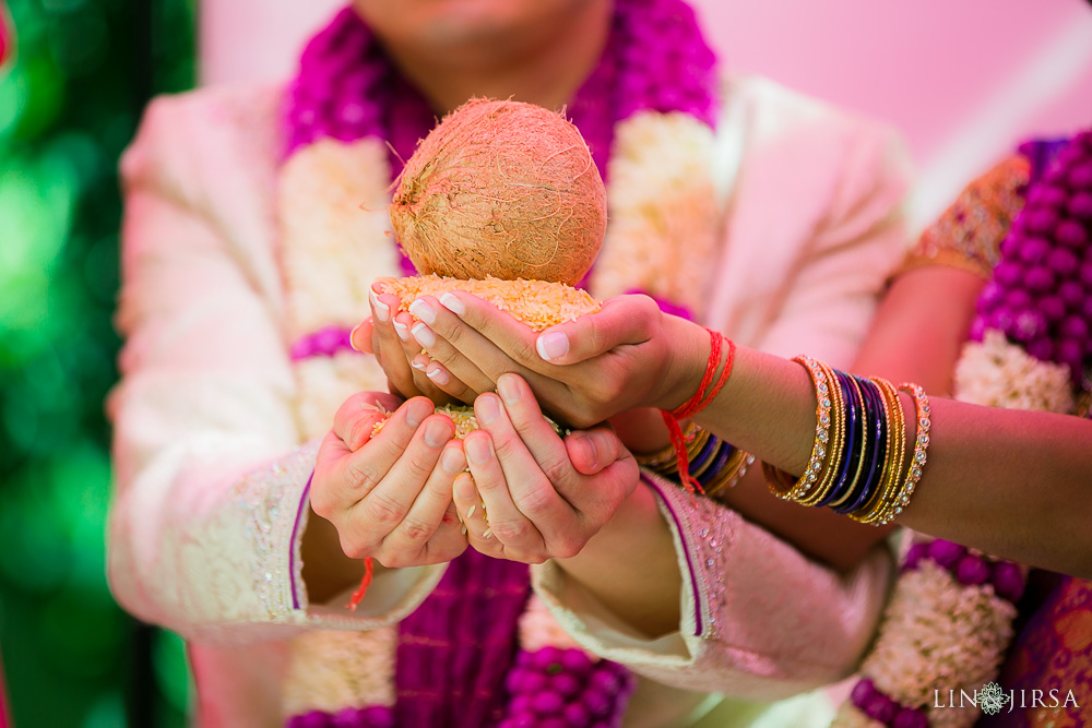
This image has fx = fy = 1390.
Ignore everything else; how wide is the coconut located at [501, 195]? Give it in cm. About 10.9 cm
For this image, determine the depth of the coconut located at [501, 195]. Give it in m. About 0.704 m
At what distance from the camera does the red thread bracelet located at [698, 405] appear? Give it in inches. About 28.2 in
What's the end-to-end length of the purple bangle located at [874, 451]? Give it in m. About 0.065 m
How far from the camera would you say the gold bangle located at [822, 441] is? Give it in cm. About 72.8 cm
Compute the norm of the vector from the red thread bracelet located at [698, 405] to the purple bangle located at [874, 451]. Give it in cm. About 9.8 cm
